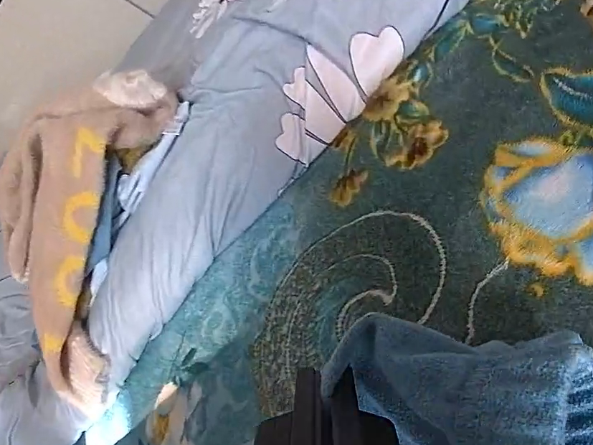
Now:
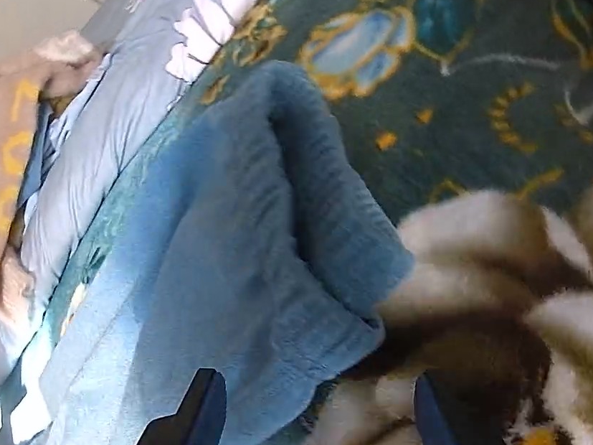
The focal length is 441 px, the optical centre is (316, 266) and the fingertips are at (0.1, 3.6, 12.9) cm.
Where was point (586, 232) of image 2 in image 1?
out of view
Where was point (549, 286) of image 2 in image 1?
out of view
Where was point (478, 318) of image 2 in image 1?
out of view
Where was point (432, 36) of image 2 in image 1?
out of view
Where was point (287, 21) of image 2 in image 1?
[447, 117]
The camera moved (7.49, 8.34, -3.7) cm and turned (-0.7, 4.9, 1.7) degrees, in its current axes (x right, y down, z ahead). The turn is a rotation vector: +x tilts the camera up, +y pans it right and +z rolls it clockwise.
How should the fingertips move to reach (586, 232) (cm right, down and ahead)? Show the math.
In image 1: out of view, so can't triangulate
Estimated depth ≈ 11.2 cm
Right of the camera ≈ 8.0 cm
Down from the camera ≈ -1.0 cm
Offset = (right, down, depth) - fingertips = (8.0, -1.0, 11.2) - (0.1, 3.6, 12.9) = (7.9, -4.6, -1.7) cm
Would the fingertips close on that exact spot? no
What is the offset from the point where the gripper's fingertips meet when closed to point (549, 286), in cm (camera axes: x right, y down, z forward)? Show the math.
In image 1: out of view, so can't triangulate
Estimated depth ≈ 11.5 cm
Right of the camera ≈ 6.8 cm
Down from the camera ≈ 0.6 cm
Offset = (right, down, depth) - fingertips = (6.8, 0.6, 11.5) - (0.1, 3.6, 12.9) = (6.7, -3.0, -1.4) cm
Would the fingertips close on that exact spot? no
